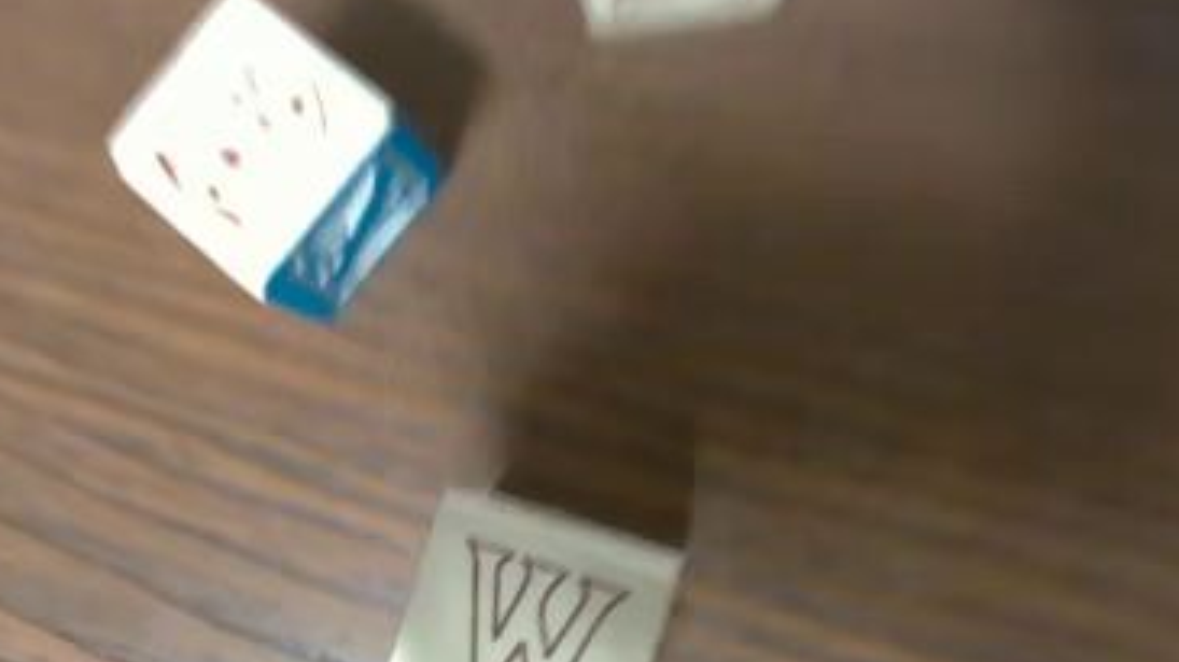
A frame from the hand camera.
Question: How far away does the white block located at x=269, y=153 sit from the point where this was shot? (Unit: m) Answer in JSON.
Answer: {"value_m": 0.142}

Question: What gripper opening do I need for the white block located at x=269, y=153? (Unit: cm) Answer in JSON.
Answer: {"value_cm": 4.1}

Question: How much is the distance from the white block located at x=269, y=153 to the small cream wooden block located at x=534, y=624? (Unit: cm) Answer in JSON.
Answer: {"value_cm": 7.1}

